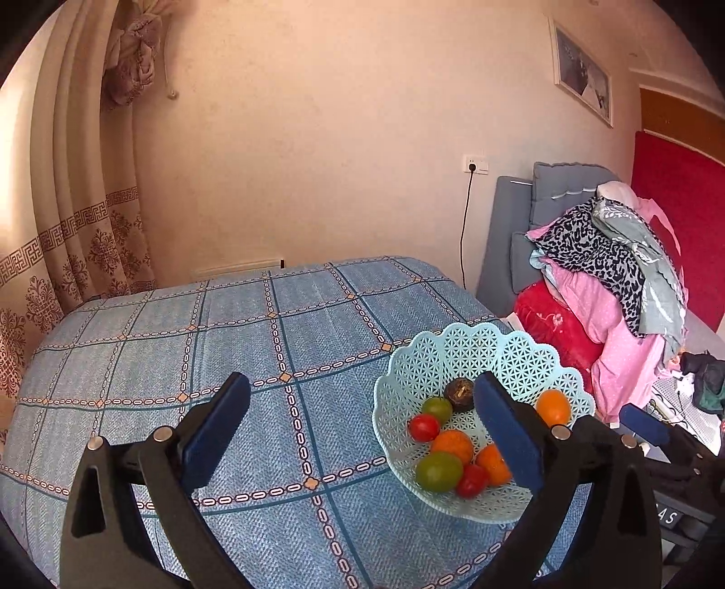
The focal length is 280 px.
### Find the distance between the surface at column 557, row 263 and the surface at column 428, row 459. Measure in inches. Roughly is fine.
53 inches.

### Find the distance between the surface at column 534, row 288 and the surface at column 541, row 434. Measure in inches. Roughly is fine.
57 inches.

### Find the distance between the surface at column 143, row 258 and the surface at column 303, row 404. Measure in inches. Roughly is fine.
41 inches.

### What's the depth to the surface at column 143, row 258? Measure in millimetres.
870 millimetres.

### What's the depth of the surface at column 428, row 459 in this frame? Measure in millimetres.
172 millimetres.

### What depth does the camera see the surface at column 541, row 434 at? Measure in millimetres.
63 millimetres.

